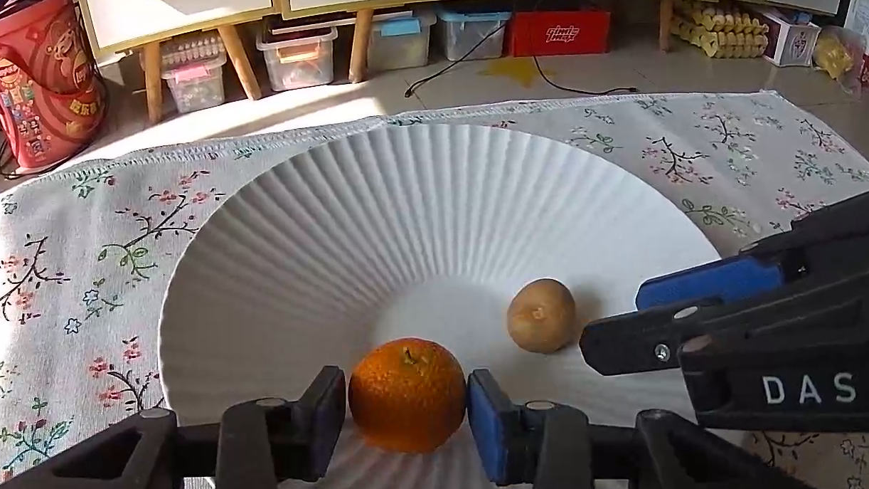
### Would pushing the orange near (408, 393) away from the kiwi send it rightward in this image?
a. yes b. no
b

### Would you be wrong to say the red bucket near (42, 77) is in neither the centre nor the right of the picture?
a. no b. yes
a

### Is it wrong to say the kiwi isn't to the right of the orange near (408, 393)?
a. no b. yes
b

